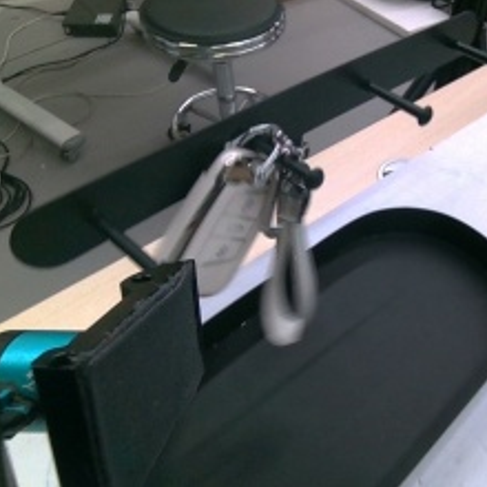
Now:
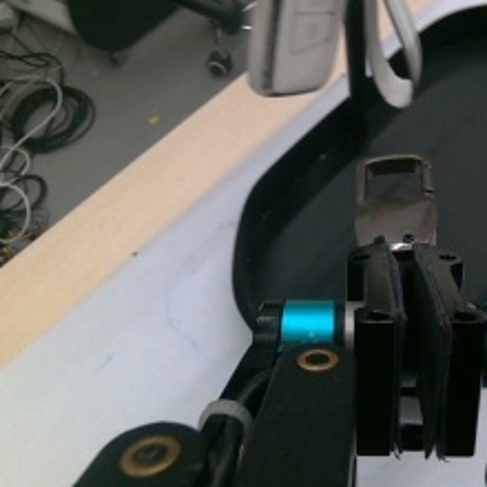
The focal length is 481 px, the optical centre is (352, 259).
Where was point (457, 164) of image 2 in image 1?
[368, 349]
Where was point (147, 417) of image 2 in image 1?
out of view
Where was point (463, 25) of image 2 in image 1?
[388, 220]
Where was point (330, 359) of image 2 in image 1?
on the gripper
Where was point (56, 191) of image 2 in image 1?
out of view
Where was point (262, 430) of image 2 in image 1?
on the gripper
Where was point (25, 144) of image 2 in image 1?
out of view
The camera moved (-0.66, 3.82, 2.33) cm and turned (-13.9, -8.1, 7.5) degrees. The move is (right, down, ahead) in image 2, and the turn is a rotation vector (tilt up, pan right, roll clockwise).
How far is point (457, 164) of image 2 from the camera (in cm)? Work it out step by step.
In image 1: (368, 349)
Lens distortion: small
Corrected for the turn = (368, 349) rotated by (13.9, 8.1, -7.5) degrees = (440, 225)
Disparity in y = 225 - 164 = 61 px
Pixels from centre = 225 - 259 = -34 px
Depth = (focal length * move down - pixels from centre * move ahead) / disparity = (481 * 3.82 - (-34) * 2.33) / 61 = (1837.42 - (-79.22)) / 61 = 1916.64 / 61 = 31.4 cm
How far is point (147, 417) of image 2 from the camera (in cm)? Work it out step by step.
In image 1: out of view, so can't triangulate
Estimated depth ≈ 26.6 cm
